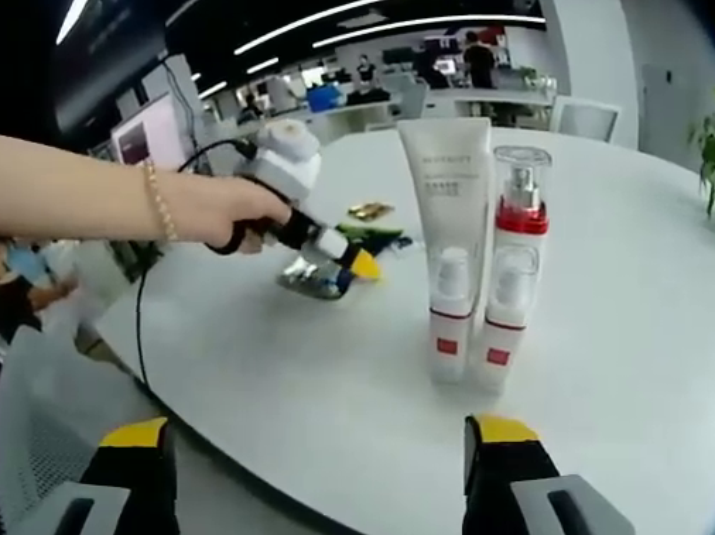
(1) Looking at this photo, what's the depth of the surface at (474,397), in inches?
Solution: 8.3 inches.
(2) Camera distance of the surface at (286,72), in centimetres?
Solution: 459.5 centimetres.
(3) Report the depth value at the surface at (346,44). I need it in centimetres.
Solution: 436.5 centimetres.
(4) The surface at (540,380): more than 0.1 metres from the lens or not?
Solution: Yep.
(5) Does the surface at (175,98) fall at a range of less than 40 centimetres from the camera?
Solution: Nope.
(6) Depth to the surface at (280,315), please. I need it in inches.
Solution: 13.5 inches.
